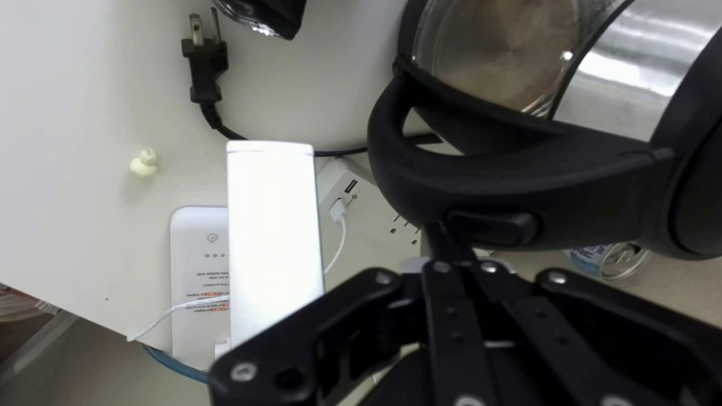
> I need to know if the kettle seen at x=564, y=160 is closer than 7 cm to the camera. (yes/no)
no
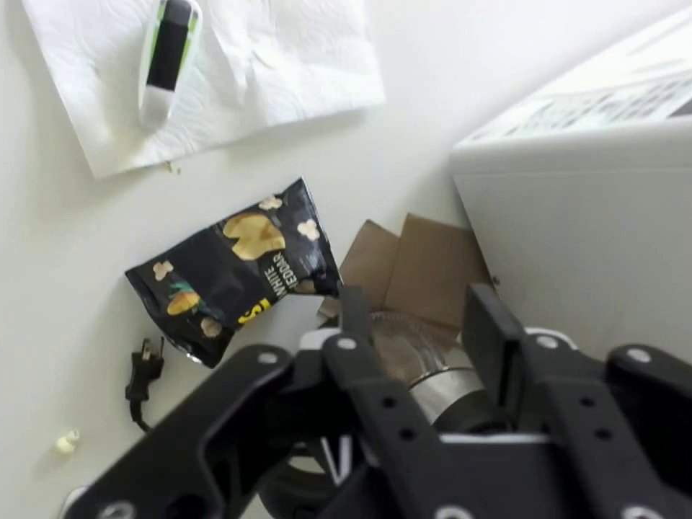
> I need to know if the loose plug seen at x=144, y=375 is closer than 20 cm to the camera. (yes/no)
no
